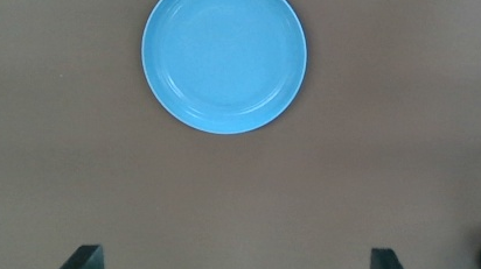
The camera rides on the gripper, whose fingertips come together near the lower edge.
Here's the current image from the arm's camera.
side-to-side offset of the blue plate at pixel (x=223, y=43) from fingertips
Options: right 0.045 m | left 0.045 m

left 0.045 m

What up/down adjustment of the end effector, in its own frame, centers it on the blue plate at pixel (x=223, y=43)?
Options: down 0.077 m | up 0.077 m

up 0.077 m

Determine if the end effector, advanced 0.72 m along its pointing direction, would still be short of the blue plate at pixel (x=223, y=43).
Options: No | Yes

No

